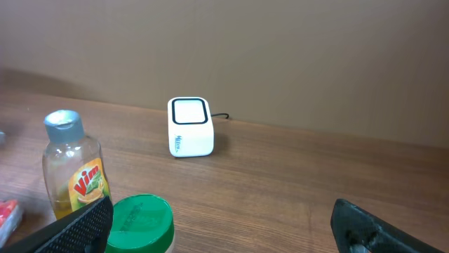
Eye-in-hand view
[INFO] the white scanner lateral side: Left.
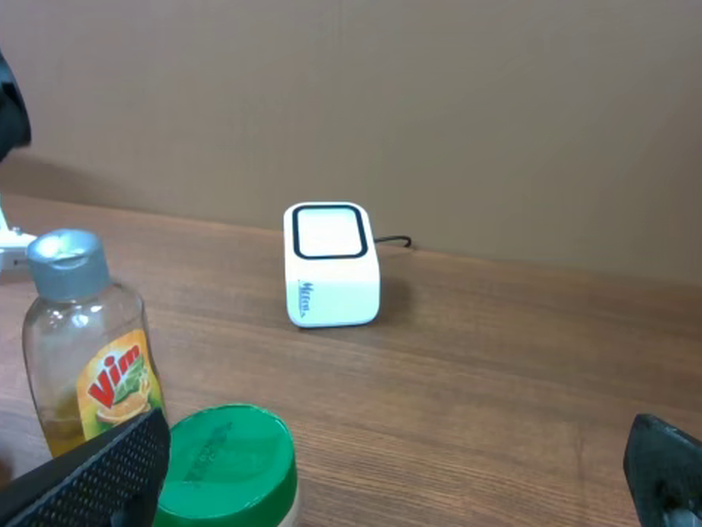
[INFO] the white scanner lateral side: Left.
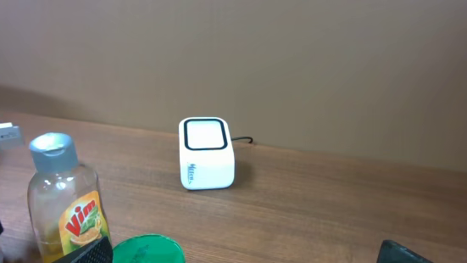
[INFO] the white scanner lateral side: Left.
